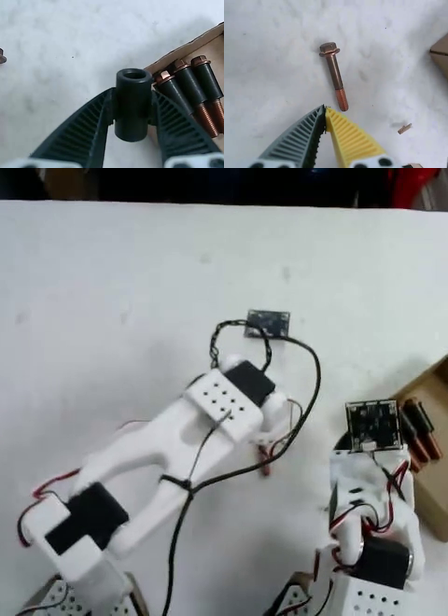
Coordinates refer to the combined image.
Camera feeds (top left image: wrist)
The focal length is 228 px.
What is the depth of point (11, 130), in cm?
17.5
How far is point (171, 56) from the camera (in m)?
0.200
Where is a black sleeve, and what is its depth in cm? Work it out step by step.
Position in the image: (132, 108)
Endpoints: (131, 141), (134, 68)
Apparent size = √((134 - 131)² + (141 - 68)²) = 73 px
Physical size ≈ 4.1 cm
Distance from the camera = focal length · physical size / apparent size = 228 · 4.1 / 73 = 12.8 cm
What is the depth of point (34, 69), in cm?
19.9
